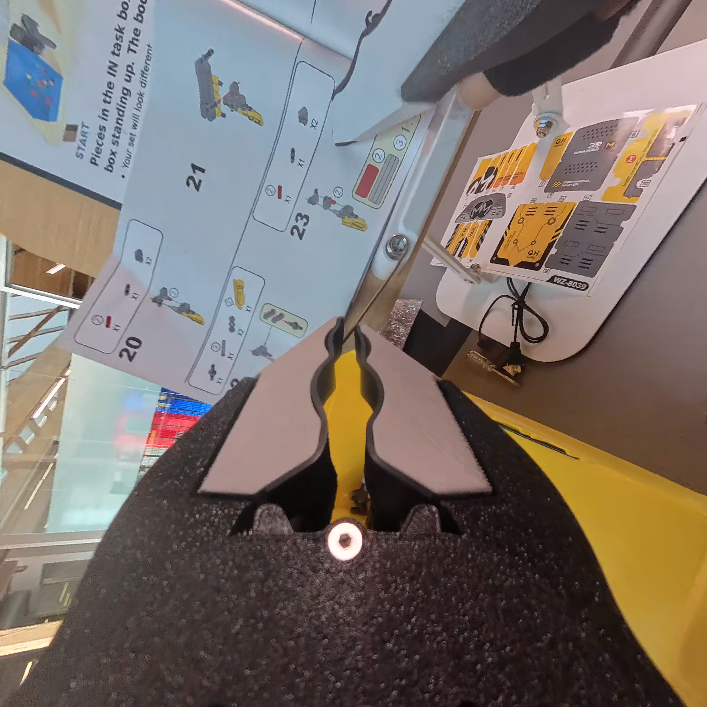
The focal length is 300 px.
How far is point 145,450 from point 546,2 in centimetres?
543.7

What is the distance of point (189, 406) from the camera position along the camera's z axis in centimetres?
434.5

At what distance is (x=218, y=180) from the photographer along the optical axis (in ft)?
0.474

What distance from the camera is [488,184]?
316 millimetres

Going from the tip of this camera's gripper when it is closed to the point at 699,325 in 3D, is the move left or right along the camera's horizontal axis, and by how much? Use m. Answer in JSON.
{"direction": "right", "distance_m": 0.196}

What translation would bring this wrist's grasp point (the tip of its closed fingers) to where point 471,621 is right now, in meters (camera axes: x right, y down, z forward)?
(0.017, 0.053, -0.109)

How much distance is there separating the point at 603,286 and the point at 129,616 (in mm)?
277

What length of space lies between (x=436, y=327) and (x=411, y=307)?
0.161 ft

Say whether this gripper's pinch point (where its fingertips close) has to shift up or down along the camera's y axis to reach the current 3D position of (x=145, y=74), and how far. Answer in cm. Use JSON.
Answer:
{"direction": "up", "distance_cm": 11.3}

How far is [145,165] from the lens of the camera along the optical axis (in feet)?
0.475

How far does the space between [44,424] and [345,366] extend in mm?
5209

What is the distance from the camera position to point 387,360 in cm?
10.5

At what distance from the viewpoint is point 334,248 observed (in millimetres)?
153

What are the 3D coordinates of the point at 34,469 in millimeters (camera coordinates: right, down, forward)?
(-4198, 1530, 3907)

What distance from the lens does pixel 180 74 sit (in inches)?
5.20

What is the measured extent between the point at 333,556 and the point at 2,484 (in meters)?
6.109

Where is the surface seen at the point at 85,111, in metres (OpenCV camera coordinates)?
(-0.127, -0.115, 0.140)

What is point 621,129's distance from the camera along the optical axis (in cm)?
21.4

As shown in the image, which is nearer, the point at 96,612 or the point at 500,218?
the point at 96,612

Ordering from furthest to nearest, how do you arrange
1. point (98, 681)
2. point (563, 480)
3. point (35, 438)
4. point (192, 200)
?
point (35, 438) → point (563, 480) → point (192, 200) → point (98, 681)

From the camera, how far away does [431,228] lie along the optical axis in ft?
1.266

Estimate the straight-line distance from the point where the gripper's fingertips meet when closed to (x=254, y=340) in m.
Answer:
0.058

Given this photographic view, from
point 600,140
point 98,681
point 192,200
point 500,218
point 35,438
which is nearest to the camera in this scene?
point 98,681

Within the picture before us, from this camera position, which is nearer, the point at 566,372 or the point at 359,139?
the point at 359,139

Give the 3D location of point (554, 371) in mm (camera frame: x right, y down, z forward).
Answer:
(152, 14, 225)

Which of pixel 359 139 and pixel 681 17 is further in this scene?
pixel 681 17

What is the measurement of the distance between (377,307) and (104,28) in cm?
17.6
